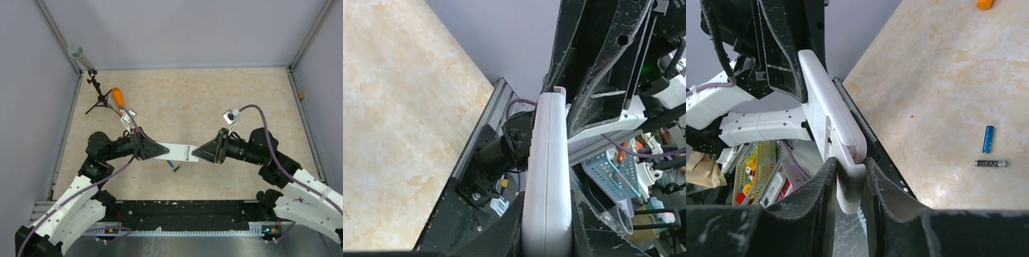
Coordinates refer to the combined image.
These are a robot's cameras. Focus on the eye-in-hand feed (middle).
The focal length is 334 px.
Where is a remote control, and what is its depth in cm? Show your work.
Pixel: (547, 200)
Endpoints: (523, 211), (571, 211)
Size in the image = 571 - 523 = 48 px
Actual size ≈ 1.6 cm
Depth = focal length × actual size / size in the image = 334 × 1.6 / 48 = 11.1 cm
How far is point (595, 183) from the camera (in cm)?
98.9
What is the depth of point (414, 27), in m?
0.609
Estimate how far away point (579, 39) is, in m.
0.245
